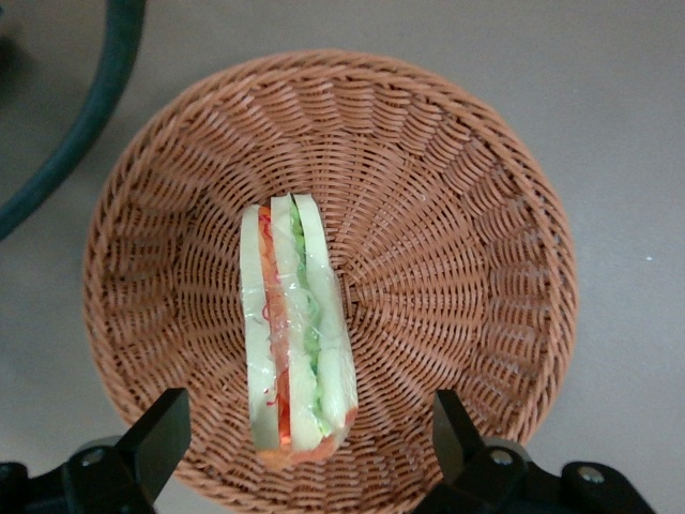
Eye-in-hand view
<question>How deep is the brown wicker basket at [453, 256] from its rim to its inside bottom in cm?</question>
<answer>4.2 cm</answer>
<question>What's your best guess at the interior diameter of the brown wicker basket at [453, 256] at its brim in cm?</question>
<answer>26.9 cm</answer>
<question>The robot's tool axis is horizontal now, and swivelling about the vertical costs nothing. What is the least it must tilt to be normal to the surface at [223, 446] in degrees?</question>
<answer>35 deg</answer>
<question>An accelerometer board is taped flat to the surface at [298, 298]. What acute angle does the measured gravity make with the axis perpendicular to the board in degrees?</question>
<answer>47 deg</answer>
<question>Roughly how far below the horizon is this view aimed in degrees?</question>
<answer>82 deg</answer>
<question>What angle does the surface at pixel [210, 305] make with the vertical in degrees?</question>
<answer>89 deg</answer>
